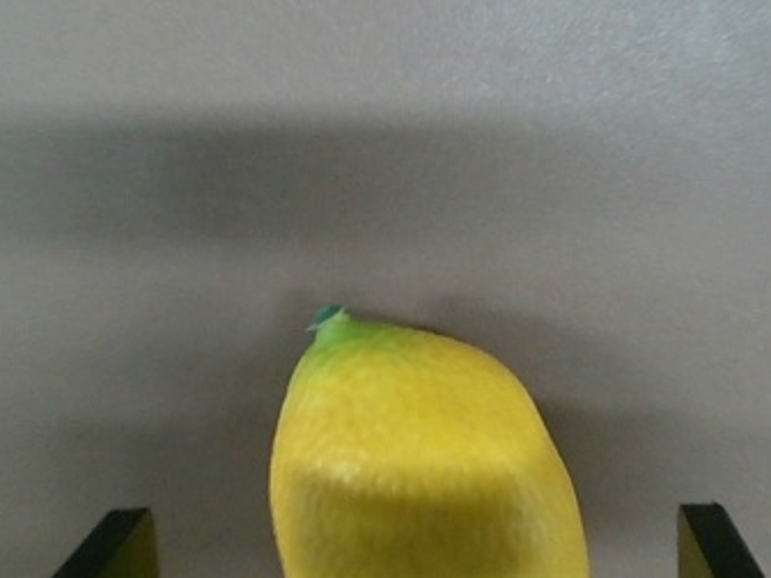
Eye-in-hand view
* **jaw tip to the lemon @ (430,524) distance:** 7 mm.
